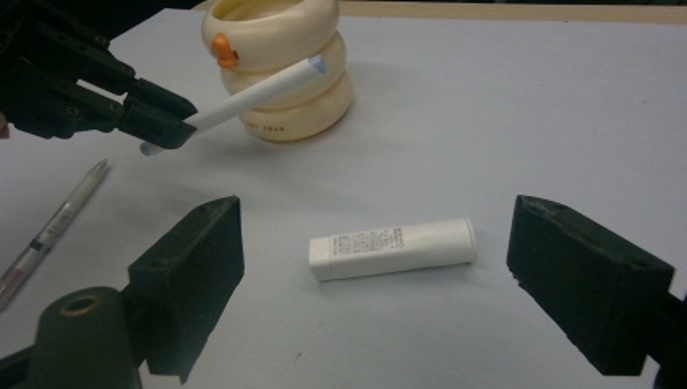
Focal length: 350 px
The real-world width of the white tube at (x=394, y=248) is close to 2.3cm.
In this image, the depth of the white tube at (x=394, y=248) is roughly 18.4cm.
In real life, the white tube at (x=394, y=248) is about 8.5cm long.
